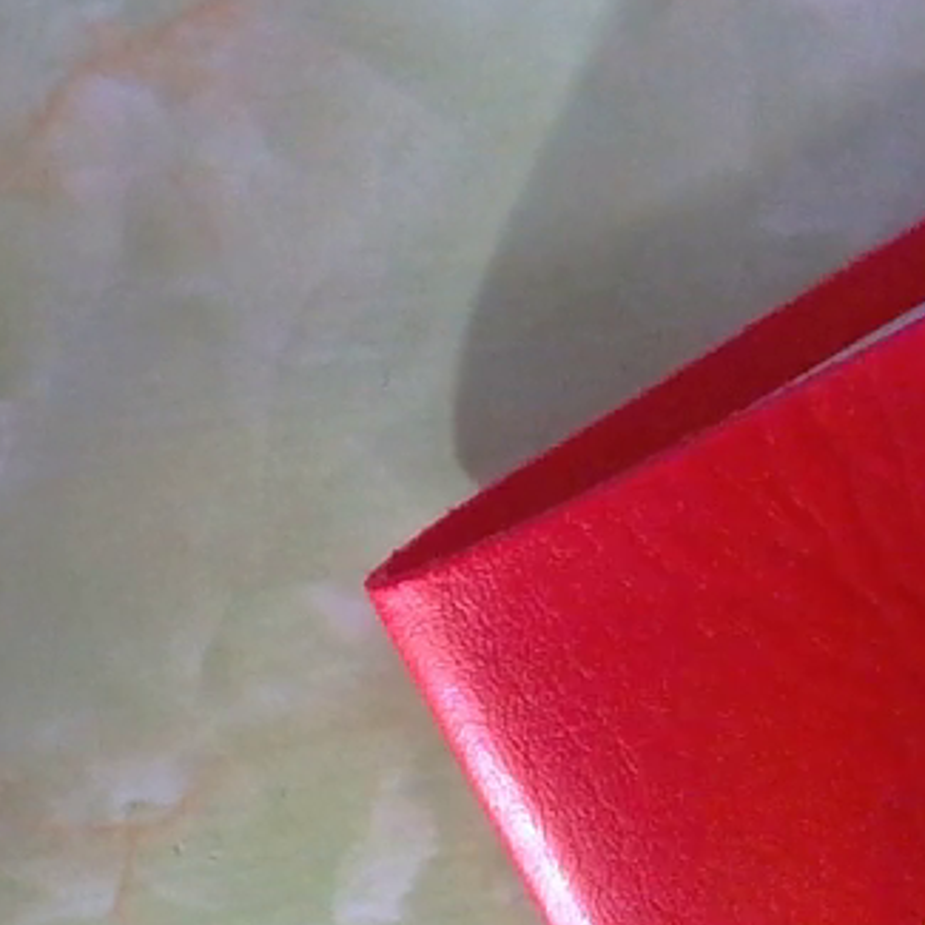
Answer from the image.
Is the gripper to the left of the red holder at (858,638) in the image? yes
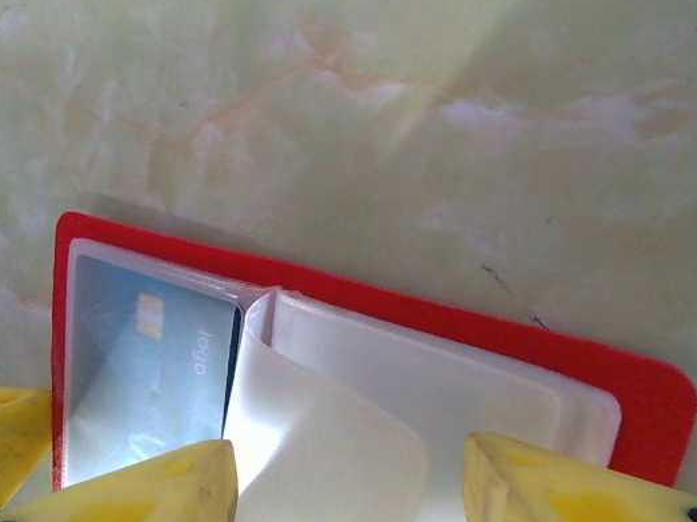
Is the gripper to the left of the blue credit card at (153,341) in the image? no
